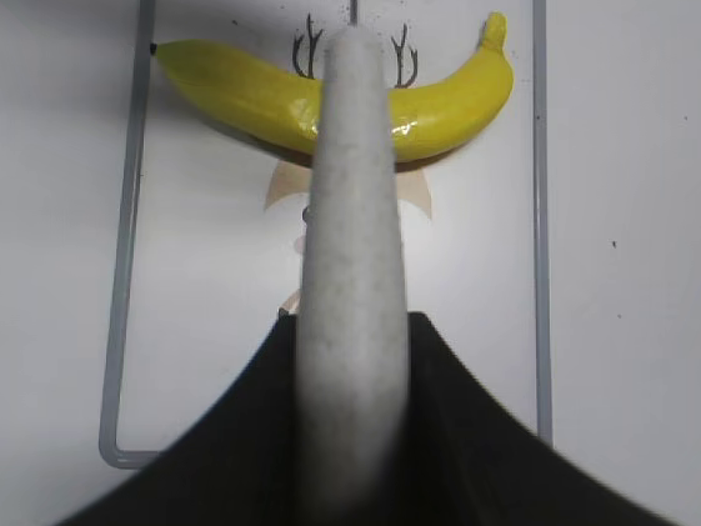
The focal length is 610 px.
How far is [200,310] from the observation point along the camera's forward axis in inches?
12.21

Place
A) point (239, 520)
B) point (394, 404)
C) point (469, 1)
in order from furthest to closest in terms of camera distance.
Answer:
point (469, 1) > point (394, 404) > point (239, 520)

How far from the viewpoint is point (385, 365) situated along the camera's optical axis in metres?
0.091

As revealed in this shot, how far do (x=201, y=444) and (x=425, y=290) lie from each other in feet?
0.831

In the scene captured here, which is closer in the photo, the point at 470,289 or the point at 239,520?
the point at 239,520

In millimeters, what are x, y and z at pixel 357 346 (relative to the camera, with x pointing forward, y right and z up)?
(91, 1, -12)

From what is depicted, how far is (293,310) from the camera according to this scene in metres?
0.315

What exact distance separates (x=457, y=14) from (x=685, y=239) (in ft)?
0.594

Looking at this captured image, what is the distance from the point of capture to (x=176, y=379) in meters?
0.306

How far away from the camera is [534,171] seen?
0.338 m

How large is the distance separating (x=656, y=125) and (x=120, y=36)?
0.991 feet

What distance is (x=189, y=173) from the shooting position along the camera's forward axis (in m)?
0.317

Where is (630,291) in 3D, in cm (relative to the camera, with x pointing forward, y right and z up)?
(34.1, 15.5, -1.6)

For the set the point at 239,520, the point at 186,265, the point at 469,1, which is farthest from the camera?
the point at 469,1

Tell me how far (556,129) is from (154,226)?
0.226m

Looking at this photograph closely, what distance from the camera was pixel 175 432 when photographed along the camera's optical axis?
303 mm

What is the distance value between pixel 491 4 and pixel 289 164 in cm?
14.9

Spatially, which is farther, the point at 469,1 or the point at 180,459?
the point at 469,1

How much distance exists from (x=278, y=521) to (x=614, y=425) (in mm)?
301

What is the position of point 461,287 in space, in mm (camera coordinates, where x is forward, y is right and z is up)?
(326, 59, -13)

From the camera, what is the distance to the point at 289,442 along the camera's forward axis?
0.089m

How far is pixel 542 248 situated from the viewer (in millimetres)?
334

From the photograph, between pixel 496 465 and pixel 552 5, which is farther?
pixel 552 5
